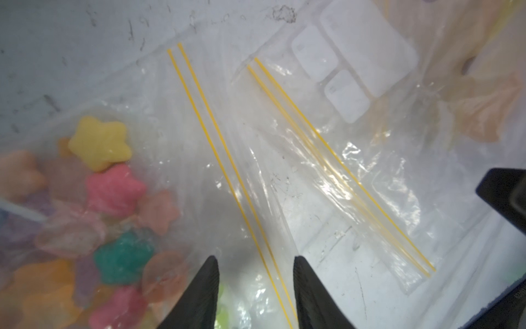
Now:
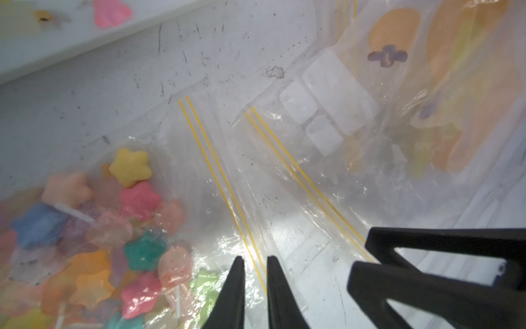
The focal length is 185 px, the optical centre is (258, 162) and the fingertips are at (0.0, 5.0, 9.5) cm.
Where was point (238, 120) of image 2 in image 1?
[238, 77]
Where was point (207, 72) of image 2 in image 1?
[194, 9]
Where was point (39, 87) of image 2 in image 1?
out of view
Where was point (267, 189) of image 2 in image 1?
[276, 167]
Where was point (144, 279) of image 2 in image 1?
[123, 296]
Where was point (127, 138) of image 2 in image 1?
[92, 103]
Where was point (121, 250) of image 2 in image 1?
[90, 258]
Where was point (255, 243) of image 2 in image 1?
[267, 240]
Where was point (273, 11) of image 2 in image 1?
out of view
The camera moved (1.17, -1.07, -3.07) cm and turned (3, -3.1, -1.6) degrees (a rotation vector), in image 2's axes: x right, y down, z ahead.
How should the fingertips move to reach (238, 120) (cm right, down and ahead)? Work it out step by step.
Same point in image 1: (238, 77)
Lens distortion: small
Corrected for the turn = (238, 77) rotated by (-3, 3.1, 1.6) degrees = (251, 88)
Disparity in y = 88 - 120 = -32 px
Pixels from centre = 88 - 162 = -74 px
Depth = (focal length · move down - pixels from centre · move ahead) / disparity = (185 · (-1.07) - (-74) · (-3.07)) / (-32) = (-197.95 - 227.18) / (-32) = -425.13 / (-32) = 13.3 cm
Right of the camera ≈ -1.4 cm
Down from the camera ≈ -2.8 cm
Offset = (right, down, depth) - fingertips = (-1.4, -2.8, 13.3) - (0.0, 5.0, 9.5) = (-1.4, -7.8, 3.8) cm
Would the fingertips close on that exact spot? no
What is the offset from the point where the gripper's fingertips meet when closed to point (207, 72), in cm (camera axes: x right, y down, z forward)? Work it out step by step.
Same point in image 1: (194, 9)
Lens distortion: small
Corrected for the turn = (194, 9) rotated by (-3, 3.1, 1.6) degrees = (211, 25)
Disparity in y = 25 - 72 = -47 px
Pixels from centre = 25 - 162 = -137 px
Depth = (focal length · move down - pixels from centre · move ahead) / disparity = (185 · (-1.07) - (-137) · (-3.07)) / (-47) = (-197.95 - 420.59) / (-47) = -618.54 / (-47) = 13.2 cm
Right of the camera ≈ -3.7 cm
Down from the camera ≈ -6.0 cm
Offset = (right, down, depth) - fingertips = (-3.7, -6.0, 13.2) - (0.0, 5.0, 9.5) = (-3.7, -11.0, 3.7) cm
Would the fingertips close on that exact spot? no
